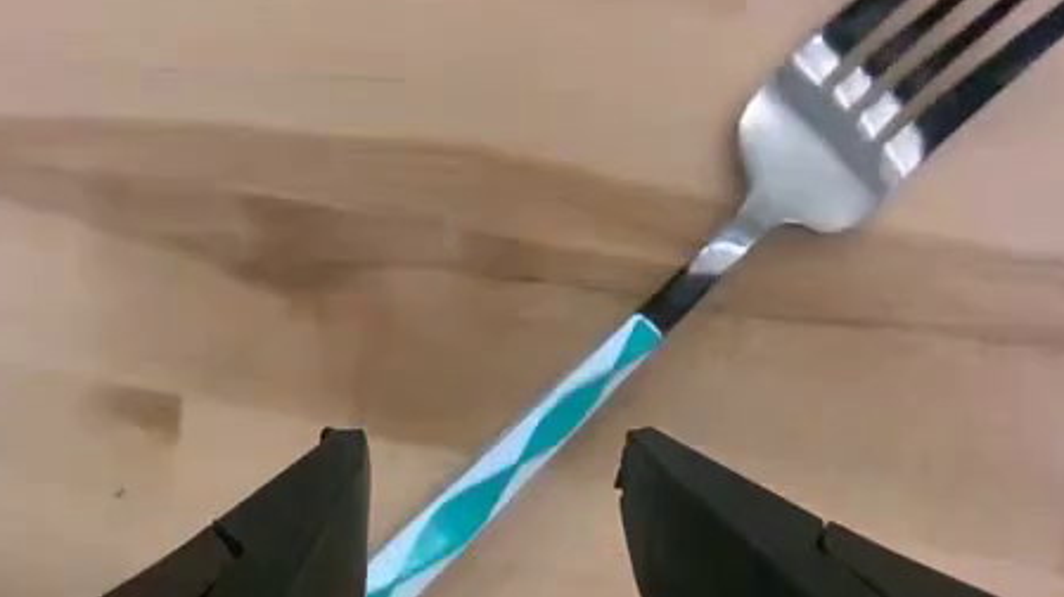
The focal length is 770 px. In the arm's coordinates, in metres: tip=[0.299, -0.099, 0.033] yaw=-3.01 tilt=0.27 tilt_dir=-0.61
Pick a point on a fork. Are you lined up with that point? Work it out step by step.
Fork: at (562, 427)
Spot straight below the gripper: (533, 408)
Error right in the image ≈ 0.006 m
Error up in the image ≈ -0.003 m
Image right, in the arm's axes = (cos(yaw), sin(yaw)) = (cos(-3.01), sin(-3.01)) = (-0.991, -0.131)
Image up, in the arm's axes = (-sin(yaw), cos(yaw)) = (0.131, -0.991)
Move = error right × image right + error up × image up = 0.006 × (-0.991, -0.131) + (-0.003) × (0.131, -0.991) = (-0.006, 0.002) m
Target = tip + move = (0.299, -0.099) + (-0.006, 0.002) = (0.293, -0.097) m
Distance to move = √((-0.006)² + 0.002²) = 0.006 m
Lined up (within 0.02 m)? 0.006 < 0.02, so yes
